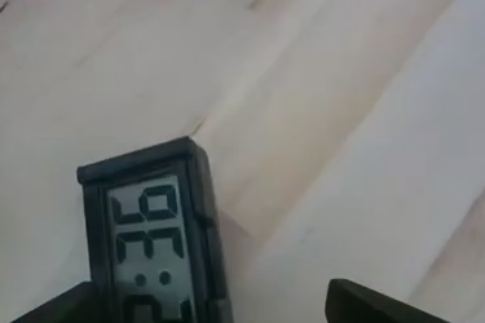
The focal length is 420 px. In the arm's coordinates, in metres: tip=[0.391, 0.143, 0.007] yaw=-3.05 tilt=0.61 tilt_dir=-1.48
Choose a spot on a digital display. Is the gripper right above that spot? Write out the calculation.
Digital display: pixel (158, 269)
Where the gripper would land: (219, 299)
Gap right in the image ≈ -0.016 m
Gap up in the image ≈ 0.009 m
Image right, in the arm's axes = (cos(yaw), sin(yaw)) = (cos(-3.05), sin(-3.05)) = (-0.996, -0.091)
Image up, in the arm's axes = (-sin(yaw), cos(yaw)) = (0.091, -0.996)
Move = gap right × image right + gap up × image up = -0.016 × (-0.996, -0.091) + 0.009 × (0.091, -0.996) = (0.017, -0.008) m
Goal = tip + move = (0.391, 0.143) + (0.017, -0.008) = (0.408, 0.135) m
Distance to move = √(0.017² + (-0.008)²) = 0.019 m
Lined up (within 0.02 m)? 0.019 < 0.02, so yes
